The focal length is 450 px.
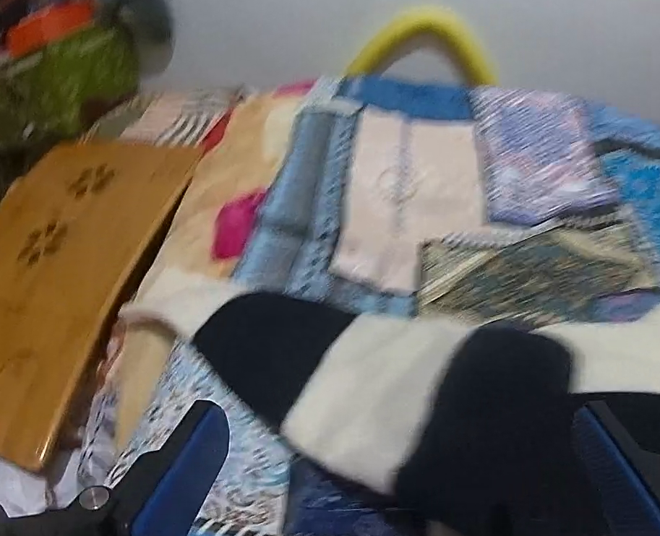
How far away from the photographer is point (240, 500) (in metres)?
0.25

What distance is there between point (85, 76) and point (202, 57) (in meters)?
0.43

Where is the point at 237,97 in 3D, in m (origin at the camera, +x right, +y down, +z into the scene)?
(-0.191, -0.335, 0.825)

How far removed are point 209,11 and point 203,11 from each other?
0.070 ft

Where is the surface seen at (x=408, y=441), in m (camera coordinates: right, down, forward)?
(0.040, 0.093, 0.224)

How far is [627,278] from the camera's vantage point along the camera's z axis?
1.140 ft

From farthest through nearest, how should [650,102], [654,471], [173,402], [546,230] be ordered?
[650,102], [546,230], [173,402], [654,471]

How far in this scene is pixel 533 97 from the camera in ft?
1.99

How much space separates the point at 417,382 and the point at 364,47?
4.247ft

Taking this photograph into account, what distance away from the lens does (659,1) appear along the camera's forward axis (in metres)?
0.95

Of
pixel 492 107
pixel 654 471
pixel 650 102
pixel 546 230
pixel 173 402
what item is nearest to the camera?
pixel 654 471

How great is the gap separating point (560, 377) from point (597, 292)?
0.573 feet

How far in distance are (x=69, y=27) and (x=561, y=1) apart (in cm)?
147.7

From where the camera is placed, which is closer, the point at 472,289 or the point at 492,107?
the point at 472,289

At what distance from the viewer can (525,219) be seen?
0.48m

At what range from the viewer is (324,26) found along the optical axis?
1267 millimetres

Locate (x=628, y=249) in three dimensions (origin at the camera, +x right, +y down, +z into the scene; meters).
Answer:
(0.302, -0.022, 0.381)

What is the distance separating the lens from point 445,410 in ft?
0.74

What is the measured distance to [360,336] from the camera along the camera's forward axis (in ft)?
1.04

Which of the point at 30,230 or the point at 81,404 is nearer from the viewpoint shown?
the point at 81,404

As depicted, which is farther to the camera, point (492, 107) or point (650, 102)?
point (650, 102)

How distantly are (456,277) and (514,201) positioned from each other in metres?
0.13

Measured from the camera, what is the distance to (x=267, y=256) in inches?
17.12
